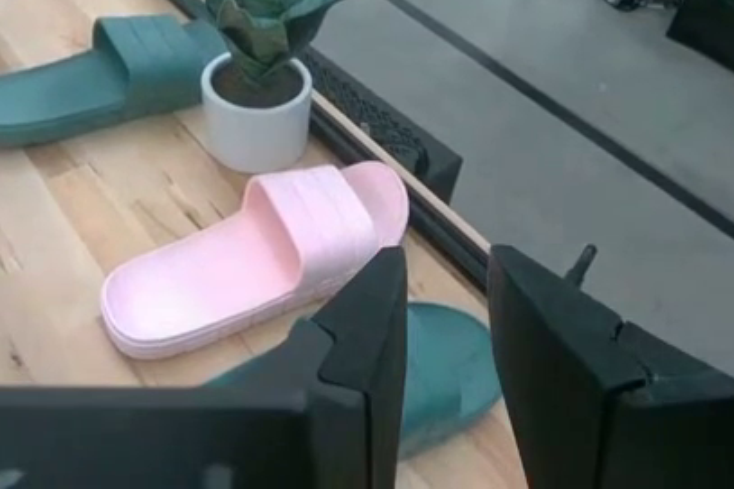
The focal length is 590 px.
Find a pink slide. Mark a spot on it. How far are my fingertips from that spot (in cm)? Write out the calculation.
Where the fingertips would meet: at (448, 265), depth: about 10.9 cm
Pink slide: at (323, 215), depth: about 43.9 cm
Ahead = object depth - fingertip depth = 43.9 - 10.9 = 33.0 cm
Right of the fingertips: about -6.1 cm
Down from the fingertips: about 1.8 cm
Straight-line distance = sqrt(ahead^2 + right^2 + down^2) = sqrt(33.0^2 + (-6.1)^2 + 1.8^2) = 33.6 cm
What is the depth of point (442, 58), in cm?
219.1
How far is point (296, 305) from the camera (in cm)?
43.9
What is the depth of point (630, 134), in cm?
202.4
